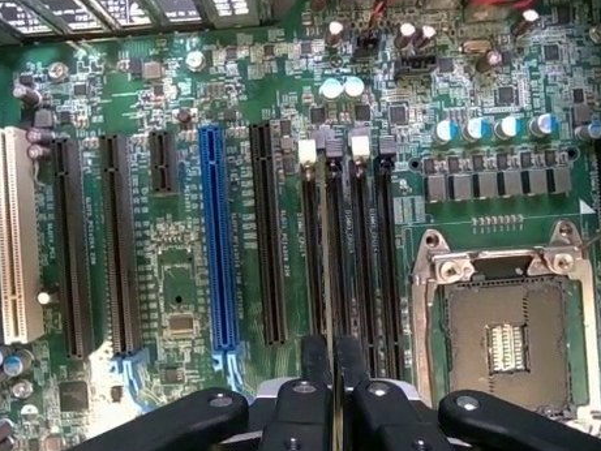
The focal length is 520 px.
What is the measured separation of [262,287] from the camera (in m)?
0.212

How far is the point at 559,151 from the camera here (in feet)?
0.709

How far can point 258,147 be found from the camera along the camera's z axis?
209 mm

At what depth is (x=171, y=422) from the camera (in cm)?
9.5

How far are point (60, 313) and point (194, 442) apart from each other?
14.4 cm

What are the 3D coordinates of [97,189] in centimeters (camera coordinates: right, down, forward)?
(-8.6, -1.5, 21.5)

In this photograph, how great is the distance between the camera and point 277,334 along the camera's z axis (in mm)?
212

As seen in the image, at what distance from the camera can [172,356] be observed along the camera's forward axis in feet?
0.712

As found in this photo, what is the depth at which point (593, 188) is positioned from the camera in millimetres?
217

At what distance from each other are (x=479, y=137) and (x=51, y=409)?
0.212m

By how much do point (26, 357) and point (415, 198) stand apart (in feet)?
0.578

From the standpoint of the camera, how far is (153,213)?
0.216 metres

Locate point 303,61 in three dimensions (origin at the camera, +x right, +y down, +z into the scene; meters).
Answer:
(0.001, -0.069, 0.215)

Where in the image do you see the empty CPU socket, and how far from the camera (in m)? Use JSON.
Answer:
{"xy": [511, 339], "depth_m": 0.216}

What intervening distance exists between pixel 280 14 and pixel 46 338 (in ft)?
0.556
